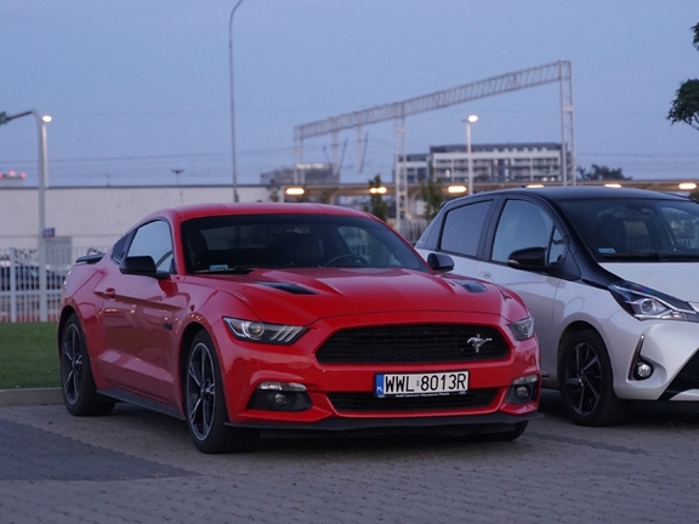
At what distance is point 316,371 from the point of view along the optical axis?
281 inches

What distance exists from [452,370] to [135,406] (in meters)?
4.15

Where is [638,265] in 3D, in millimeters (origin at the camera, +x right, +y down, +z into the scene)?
(2080, 22, 9149)

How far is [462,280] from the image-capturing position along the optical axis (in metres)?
8.21

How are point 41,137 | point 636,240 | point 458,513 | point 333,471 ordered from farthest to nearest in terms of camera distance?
point 41,137
point 636,240
point 333,471
point 458,513

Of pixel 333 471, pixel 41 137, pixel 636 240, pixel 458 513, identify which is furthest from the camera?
pixel 41 137

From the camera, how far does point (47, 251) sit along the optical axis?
3128cm

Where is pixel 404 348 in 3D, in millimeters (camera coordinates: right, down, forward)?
(317, 499, 7314)

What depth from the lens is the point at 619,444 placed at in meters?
8.20

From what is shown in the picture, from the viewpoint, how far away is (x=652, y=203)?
1006 centimetres

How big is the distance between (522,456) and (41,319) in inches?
952

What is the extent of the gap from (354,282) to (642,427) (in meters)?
2.69

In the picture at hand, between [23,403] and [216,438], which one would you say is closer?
[216,438]

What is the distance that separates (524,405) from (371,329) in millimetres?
1166

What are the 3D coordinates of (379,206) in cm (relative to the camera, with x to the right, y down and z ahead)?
(144, -268, 6182)

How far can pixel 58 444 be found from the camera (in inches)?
330

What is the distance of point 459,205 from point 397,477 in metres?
4.79

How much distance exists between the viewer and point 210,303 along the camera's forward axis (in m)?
7.60

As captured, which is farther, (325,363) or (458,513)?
(325,363)

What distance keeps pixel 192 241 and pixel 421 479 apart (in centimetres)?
268

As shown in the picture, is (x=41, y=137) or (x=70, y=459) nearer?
(x=70, y=459)

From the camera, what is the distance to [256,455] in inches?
302

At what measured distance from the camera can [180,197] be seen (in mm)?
71714
